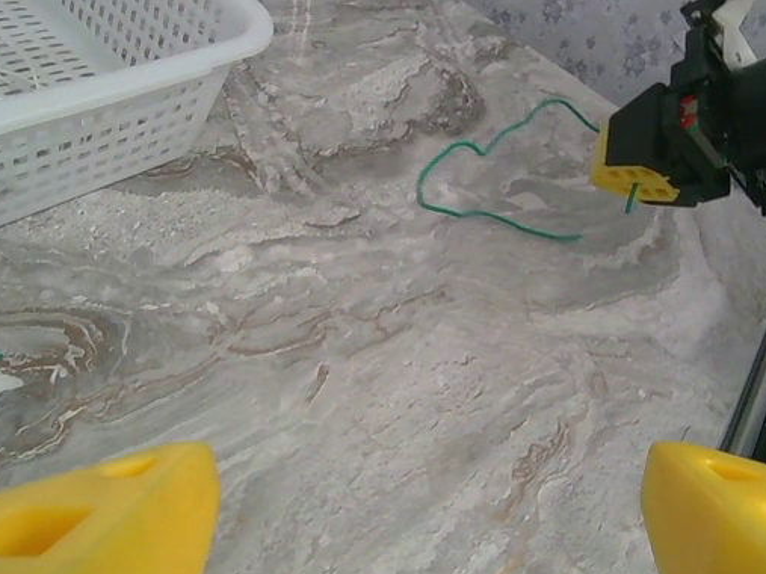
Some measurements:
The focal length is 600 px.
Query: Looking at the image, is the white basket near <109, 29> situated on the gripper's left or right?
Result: Left
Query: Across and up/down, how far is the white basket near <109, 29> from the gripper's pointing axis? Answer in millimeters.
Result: Left 220 mm, up 37 mm
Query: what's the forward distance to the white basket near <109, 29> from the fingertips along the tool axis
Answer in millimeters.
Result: 359 mm
